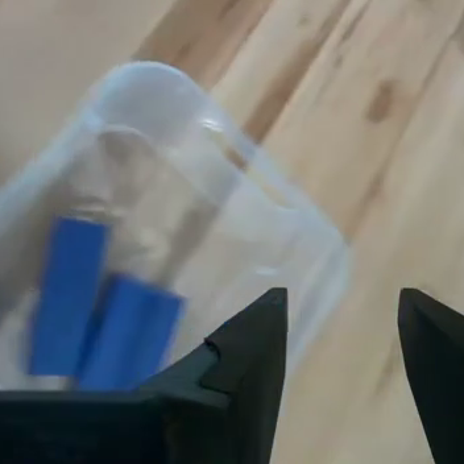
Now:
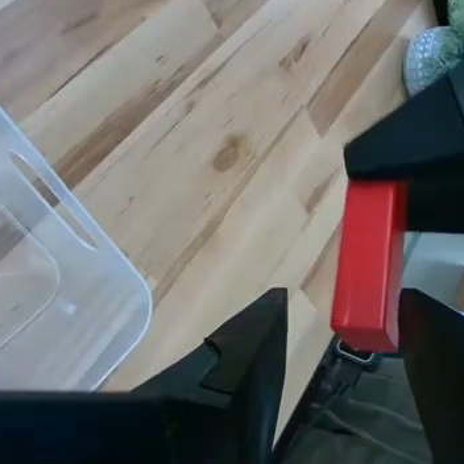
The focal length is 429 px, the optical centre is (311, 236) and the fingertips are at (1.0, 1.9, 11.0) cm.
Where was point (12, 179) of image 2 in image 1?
[207, 154]
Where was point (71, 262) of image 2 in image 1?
[266, 226]
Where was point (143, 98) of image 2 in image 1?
[295, 62]
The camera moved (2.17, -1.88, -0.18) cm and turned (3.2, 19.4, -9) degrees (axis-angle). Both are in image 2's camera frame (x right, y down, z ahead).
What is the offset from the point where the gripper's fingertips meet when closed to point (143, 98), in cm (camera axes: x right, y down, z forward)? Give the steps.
In image 1: (295, 62)
Lens distortion: small
With the camera's turn undone = (295, 62) rotated by (-3.2, -19.4, 9) degrees = (172, 68)
Disparity in y = 68 - 98 = -30 px
Pixels from centre = 68 - 236 = -168 px
Depth = (focal length * move down - pixels from centre * move ahead) / disparity = (429 * (-1.88) - (-168) * (-0.18)) / (-30) = (-806.52 - 30.24) / (-30) = -836.76 / (-30) = 27.9 cm
Right of the camera ~ -11.1 cm
Down from the camera ~ -9.1 cm
From the fingertips = (right, down, depth) - fingertips = (-11.1, -9.1, 27.9) - (1.0, 1.9, 11.0) = (-12.1, -11.0, 16.9) cm
Between the fingers? no
